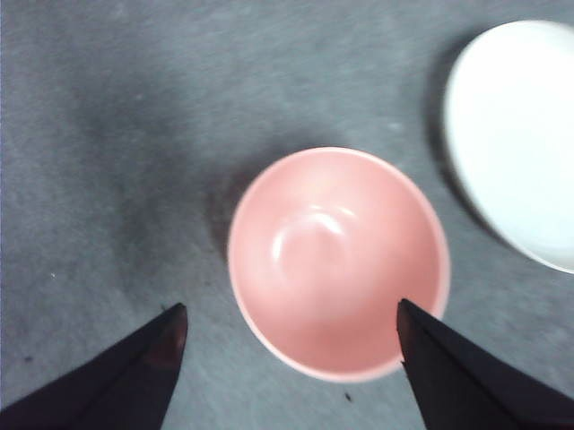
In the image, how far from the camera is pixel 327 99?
29.9cm

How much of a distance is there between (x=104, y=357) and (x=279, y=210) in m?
0.168

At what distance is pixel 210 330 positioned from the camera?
0.247 meters

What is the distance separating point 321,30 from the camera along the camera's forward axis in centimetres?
31.1

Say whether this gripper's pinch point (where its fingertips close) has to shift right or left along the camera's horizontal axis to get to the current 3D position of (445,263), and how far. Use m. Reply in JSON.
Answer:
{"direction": "right", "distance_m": 0.084}

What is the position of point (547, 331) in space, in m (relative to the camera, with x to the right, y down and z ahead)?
(0.184, 0.084, 0.297)

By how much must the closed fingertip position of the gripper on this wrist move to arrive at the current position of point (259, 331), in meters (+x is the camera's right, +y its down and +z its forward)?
(-0.017, 0.026, 0.074)

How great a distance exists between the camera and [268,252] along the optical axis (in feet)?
0.828

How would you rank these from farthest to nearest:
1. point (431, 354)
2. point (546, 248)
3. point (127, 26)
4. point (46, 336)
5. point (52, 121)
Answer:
1. point (546, 248)
2. point (127, 26)
3. point (52, 121)
4. point (46, 336)
5. point (431, 354)

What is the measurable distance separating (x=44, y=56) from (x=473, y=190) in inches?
11.75

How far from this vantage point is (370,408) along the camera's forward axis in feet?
0.849

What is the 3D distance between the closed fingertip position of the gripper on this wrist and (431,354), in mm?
42

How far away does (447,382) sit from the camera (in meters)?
0.090

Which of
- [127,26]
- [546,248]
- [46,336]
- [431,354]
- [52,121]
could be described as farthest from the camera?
[546,248]

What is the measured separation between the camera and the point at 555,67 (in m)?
0.342

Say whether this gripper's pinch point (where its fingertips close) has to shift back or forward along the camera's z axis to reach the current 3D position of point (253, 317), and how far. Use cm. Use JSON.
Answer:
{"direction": "forward", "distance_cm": 7.9}

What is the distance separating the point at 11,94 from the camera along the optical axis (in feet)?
0.819

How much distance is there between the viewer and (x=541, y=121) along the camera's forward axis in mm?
332

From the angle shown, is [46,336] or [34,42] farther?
[34,42]

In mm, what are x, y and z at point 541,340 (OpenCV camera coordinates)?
(178, 90, 294)

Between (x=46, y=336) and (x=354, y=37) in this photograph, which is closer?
(x=46, y=336)

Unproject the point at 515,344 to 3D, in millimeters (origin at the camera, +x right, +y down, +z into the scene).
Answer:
(156, 91, 289)

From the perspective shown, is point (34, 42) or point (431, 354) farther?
point (34, 42)

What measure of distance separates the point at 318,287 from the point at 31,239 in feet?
0.563

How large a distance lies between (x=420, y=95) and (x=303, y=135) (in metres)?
0.102

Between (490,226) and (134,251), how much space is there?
9.36 inches

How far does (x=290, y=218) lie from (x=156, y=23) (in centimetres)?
16.4
